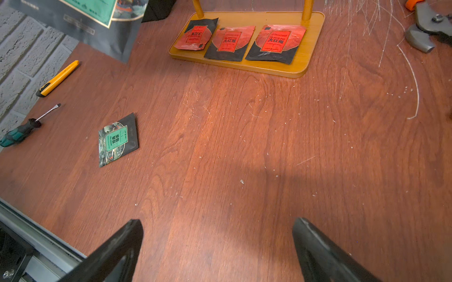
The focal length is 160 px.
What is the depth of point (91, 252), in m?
0.25
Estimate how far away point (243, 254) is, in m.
0.19
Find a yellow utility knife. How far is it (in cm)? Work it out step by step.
Pixel: (49, 86)
Opposite edges: (38, 96), (77, 60)
Apparent span = sqrt((77 - 38)**2 + (96 - 60)**2) = 53 px
Real span ~ 15.5 cm
Depth = focal length * real span / apparent span = 160 * 15.5 / 53 = 46.8 cm
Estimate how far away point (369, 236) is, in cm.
16.7
